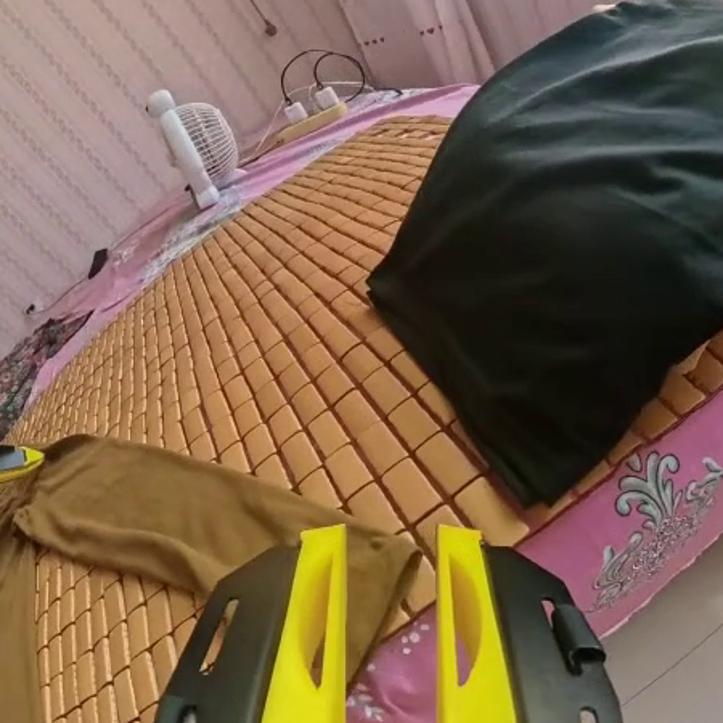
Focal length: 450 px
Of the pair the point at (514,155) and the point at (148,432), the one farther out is the point at (148,432).
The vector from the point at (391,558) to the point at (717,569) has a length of 0.773 meters.
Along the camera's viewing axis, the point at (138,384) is 0.627 meters out.
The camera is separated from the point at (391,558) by 0.242 meters.
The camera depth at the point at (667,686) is 0.507 meters.
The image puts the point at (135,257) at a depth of 1.331 meters.
